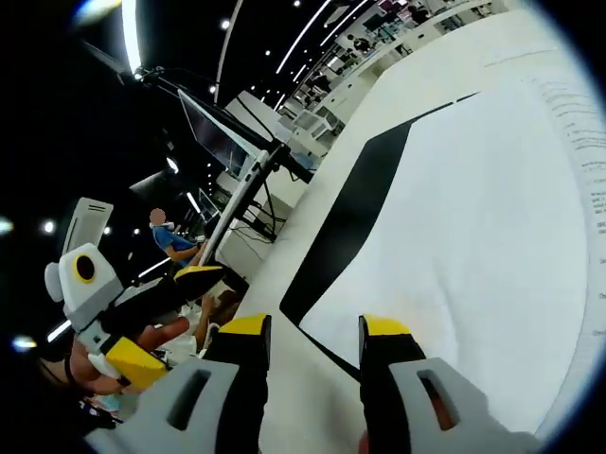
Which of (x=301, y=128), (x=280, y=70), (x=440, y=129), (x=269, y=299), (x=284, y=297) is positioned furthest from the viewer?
(x=280, y=70)

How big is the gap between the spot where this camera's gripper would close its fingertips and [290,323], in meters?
0.10

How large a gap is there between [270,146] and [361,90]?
213.2 centimetres

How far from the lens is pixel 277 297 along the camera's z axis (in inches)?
10.92

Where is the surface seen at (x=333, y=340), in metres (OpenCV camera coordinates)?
(0.019, 0.088, 0.144)

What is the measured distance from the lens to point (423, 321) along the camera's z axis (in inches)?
3.68

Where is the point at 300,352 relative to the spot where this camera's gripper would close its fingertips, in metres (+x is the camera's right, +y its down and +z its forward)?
(-0.014, 0.056, 0.044)

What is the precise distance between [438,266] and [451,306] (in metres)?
0.03

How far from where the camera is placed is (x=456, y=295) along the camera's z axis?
8.4cm

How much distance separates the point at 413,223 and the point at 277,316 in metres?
0.20

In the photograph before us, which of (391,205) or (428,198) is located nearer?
(428,198)

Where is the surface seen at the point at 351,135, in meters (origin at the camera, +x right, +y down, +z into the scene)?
(0.100, -0.233, 0.439)

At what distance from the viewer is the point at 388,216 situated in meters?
0.18

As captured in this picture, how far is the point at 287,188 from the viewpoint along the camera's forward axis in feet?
6.30

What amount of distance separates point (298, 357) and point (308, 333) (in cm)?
2.7

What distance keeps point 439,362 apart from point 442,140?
0.20 metres

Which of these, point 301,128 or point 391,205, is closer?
point 391,205

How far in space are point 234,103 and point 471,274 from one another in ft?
16.96

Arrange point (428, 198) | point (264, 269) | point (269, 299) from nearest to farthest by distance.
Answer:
point (428, 198) → point (269, 299) → point (264, 269)

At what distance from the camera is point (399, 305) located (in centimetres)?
11.6

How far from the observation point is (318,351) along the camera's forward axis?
15.3 cm

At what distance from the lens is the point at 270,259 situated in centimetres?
40.2

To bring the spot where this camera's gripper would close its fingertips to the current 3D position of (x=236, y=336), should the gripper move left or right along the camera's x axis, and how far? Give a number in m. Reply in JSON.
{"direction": "left", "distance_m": 0.036}

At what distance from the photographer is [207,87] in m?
2.74

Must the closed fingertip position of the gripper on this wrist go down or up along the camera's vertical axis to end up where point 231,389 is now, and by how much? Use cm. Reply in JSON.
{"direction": "up", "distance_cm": 1.7}

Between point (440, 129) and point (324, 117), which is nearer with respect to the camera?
point (440, 129)

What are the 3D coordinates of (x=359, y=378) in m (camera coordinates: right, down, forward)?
(0.033, 0.100, 0.106)
